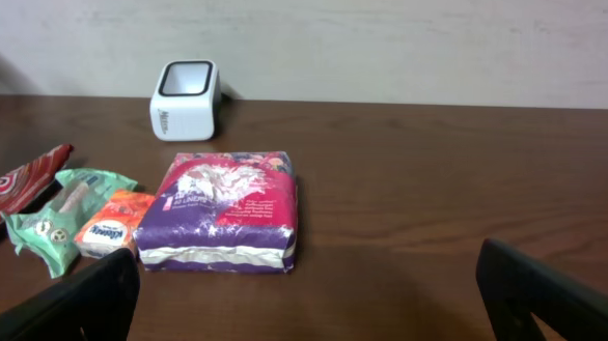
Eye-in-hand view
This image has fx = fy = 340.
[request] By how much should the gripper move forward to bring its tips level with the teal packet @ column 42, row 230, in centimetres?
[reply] It's 16.1 centimetres.
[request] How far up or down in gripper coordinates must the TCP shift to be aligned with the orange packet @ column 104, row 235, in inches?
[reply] The up/down move of the end effector in its own frame that lines it up with the orange packet @ column 104, row 235 is 4.4 inches down.
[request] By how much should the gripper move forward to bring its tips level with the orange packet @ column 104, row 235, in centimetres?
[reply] It's 15.8 centimetres.
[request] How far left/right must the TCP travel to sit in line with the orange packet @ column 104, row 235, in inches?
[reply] Roughly 6.7 inches left for the orange packet @ column 104, row 235.
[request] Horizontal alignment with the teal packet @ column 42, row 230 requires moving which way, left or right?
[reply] The teal packet @ column 42, row 230? left.
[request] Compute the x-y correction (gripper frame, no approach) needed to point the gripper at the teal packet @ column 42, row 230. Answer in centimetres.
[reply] The alignment correction needed for the teal packet @ column 42, row 230 in the end effector's frame is 22.5 centimetres left and 11.0 centimetres down.
